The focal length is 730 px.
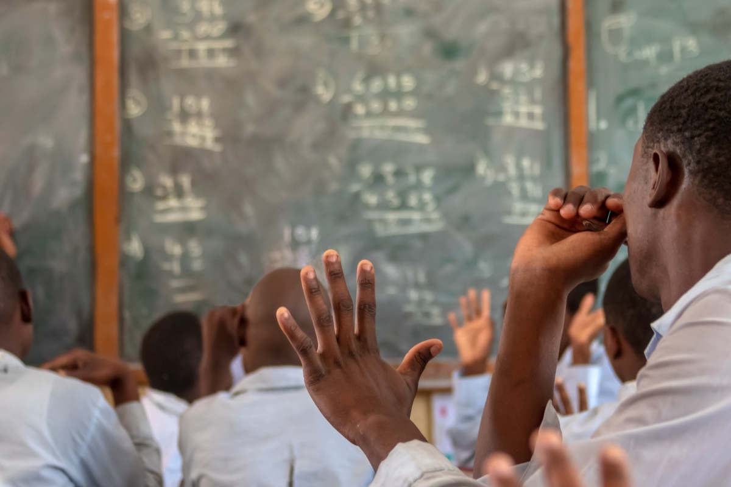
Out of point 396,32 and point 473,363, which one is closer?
point 473,363

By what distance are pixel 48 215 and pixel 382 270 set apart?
5.47 ft

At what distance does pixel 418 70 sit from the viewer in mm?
3537

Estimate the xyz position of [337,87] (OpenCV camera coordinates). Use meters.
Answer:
(-0.14, -0.76, 3.57)

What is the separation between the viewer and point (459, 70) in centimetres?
352

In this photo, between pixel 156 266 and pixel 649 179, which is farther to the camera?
pixel 156 266

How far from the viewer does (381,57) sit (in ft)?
11.7

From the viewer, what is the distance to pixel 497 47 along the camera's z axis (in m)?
3.51

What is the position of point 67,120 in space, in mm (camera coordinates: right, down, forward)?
(-1483, -612, 3635)

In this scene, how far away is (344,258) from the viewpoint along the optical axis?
3484 millimetres

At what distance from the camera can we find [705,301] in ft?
2.63

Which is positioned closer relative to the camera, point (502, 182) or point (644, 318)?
point (644, 318)

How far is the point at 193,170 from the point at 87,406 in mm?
2074

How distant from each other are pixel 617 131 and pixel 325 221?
4.77 feet

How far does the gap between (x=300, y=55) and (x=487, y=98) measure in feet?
3.10

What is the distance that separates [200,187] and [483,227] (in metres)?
1.39

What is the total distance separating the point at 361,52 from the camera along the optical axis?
3.57 m

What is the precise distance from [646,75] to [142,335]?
2.70 m

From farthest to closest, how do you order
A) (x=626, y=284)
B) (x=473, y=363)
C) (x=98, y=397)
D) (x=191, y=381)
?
1. (x=191, y=381)
2. (x=473, y=363)
3. (x=626, y=284)
4. (x=98, y=397)

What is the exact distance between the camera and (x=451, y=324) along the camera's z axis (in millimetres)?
3459

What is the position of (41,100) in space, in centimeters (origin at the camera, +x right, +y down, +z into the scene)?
(-162, -72, 365)

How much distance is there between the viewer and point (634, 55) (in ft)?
11.4

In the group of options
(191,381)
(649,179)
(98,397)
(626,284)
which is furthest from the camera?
(191,381)
